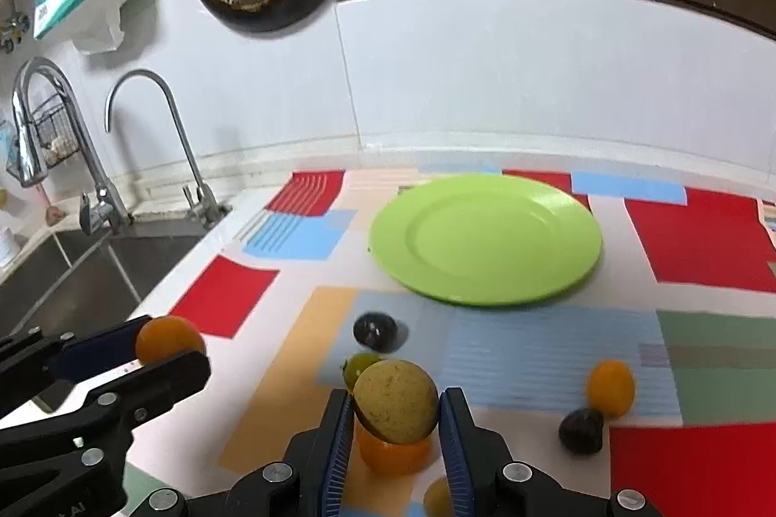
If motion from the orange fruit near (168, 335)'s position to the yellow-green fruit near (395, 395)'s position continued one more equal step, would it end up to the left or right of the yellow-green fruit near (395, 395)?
right
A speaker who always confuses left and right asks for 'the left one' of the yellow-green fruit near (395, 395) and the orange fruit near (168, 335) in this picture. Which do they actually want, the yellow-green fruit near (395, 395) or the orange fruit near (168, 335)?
the yellow-green fruit
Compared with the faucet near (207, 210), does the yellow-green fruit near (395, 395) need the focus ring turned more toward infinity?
no
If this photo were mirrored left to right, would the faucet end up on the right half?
yes
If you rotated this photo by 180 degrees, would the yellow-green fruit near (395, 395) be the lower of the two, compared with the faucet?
no
